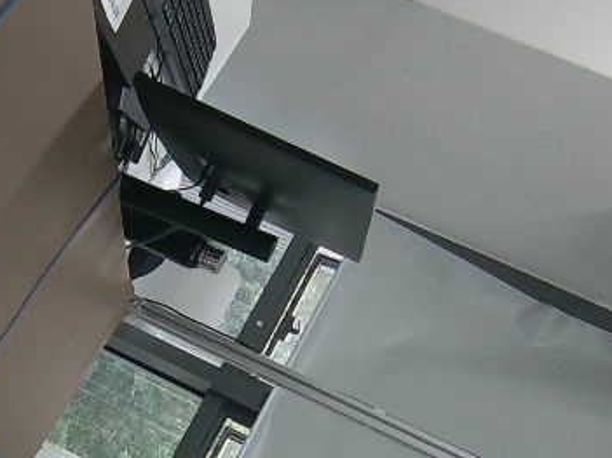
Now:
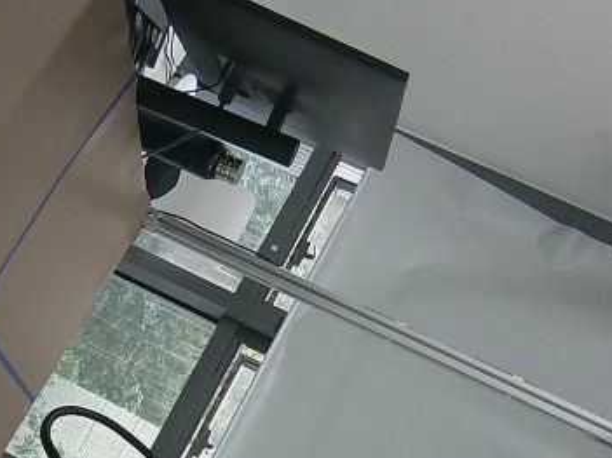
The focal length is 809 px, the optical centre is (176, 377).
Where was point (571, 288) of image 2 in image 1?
[551, 365]
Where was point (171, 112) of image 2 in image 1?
[154, 208]
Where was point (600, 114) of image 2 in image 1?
[573, 199]
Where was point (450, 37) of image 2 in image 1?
[427, 125]
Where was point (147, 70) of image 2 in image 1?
[131, 167]
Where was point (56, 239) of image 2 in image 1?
[40, 331]
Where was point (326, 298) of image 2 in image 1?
[306, 385]
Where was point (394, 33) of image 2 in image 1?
[374, 121]
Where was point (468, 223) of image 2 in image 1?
[449, 301]
